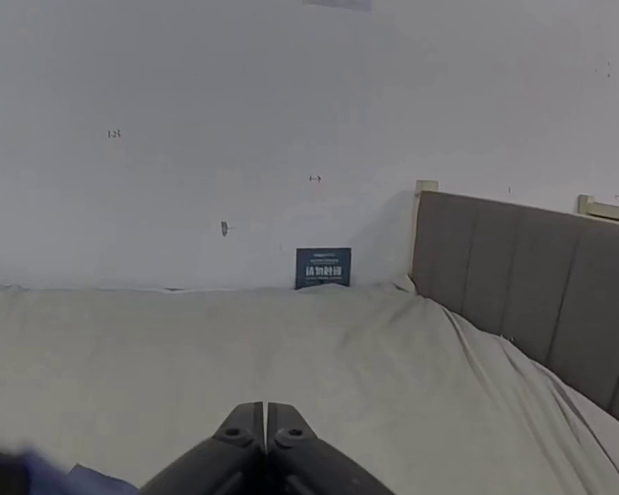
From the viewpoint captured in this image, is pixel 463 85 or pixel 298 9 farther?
pixel 463 85

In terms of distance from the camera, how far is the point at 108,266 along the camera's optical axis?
1.098 metres

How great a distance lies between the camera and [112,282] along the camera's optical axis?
3.638ft

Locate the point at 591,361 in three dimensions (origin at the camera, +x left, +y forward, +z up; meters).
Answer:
(-0.436, 0.494, -0.175)

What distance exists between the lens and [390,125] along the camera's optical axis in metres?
1.199

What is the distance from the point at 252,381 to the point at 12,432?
0.384 metres

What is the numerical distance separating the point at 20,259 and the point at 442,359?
1221 mm

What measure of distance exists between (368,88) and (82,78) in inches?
34.72

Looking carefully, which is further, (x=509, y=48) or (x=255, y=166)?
(x=509, y=48)

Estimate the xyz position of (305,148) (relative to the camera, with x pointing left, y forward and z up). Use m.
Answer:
(0.009, 1.159, 0.297)

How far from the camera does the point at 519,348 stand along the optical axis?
0.670 meters

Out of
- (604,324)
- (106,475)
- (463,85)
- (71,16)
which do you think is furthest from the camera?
(463,85)

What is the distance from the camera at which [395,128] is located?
3.954ft

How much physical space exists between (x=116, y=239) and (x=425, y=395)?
0.950m

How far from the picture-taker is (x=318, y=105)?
1142 mm

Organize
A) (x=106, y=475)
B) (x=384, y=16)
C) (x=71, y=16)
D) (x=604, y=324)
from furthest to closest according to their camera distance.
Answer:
(x=384, y=16) > (x=71, y=16) > (x=604, y=324) > (x=106, y=475)

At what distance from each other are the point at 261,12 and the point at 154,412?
109.8 cm

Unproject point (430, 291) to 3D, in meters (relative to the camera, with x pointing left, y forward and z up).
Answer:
(-0.332, 1.048, -0.120)

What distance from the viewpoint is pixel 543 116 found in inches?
51.72

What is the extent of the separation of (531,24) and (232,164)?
1.278m

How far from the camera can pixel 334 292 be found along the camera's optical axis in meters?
1.108

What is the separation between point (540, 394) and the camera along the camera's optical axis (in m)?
0.519

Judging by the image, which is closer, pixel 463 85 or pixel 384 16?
pixel 384 16
